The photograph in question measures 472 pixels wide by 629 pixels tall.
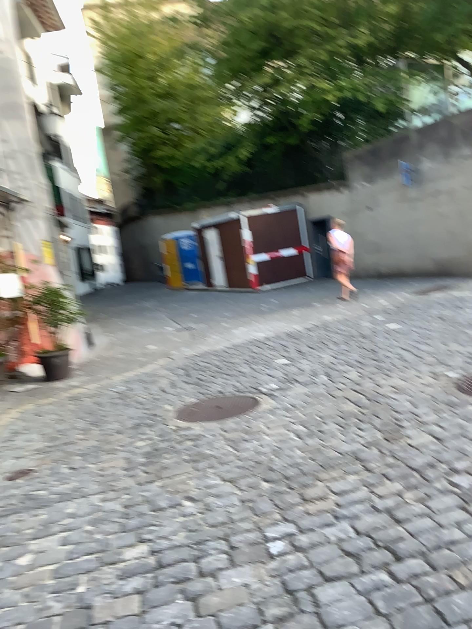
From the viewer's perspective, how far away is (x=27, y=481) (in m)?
3.38

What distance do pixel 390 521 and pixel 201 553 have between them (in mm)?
835

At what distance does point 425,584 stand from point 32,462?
285 cm

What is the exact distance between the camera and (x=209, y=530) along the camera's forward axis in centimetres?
244

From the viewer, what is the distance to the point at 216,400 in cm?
452

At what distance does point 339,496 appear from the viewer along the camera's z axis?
2568 millimetres

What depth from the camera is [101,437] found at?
405cm

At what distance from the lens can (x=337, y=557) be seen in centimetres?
209

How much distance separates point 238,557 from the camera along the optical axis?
2.19m

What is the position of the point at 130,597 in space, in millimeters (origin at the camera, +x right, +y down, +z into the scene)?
(-409, 1133, 2043)

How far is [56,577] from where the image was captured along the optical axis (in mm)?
2254

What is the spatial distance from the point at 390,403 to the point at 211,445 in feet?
4.33

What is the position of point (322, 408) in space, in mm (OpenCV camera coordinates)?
(653, 752, 3916)

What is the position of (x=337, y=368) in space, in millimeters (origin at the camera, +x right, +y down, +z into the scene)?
(968, 579, 4961)

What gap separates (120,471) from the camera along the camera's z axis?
3.29 meters

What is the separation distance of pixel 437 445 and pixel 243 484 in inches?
44.1
